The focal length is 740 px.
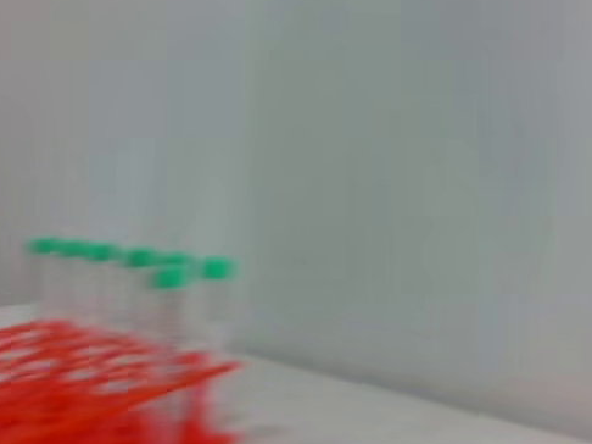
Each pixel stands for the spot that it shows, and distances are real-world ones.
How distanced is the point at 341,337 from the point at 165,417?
21.3cm

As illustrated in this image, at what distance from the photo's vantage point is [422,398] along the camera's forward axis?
579mm

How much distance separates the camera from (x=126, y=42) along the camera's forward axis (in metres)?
0.768

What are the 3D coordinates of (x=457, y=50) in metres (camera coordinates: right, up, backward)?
(0.116, 0.123, -0.524)

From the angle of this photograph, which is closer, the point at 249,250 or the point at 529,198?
the point at 529,198

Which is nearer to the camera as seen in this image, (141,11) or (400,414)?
(400,414)

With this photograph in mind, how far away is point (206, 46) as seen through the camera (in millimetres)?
696

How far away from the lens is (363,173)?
0.589 meters

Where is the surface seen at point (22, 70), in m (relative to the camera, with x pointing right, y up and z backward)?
(-0.318, 0.177, -0.878)

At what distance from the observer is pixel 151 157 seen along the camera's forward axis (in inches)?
29.76

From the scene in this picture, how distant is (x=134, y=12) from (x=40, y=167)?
230 millimetres

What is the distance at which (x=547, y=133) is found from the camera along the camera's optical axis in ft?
1.575

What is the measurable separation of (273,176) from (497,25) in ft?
0.788

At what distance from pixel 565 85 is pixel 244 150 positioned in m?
0.301

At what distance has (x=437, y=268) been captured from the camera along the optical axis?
0.549m

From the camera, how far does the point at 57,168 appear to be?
0.852 meters

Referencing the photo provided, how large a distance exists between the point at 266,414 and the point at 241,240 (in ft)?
0.654

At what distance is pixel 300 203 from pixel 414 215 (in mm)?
117

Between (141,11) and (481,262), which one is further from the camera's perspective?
(141,11)

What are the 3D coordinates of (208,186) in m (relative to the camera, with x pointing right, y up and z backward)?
(-0.083, 0.035, -0.710)

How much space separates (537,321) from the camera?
0.506 meters
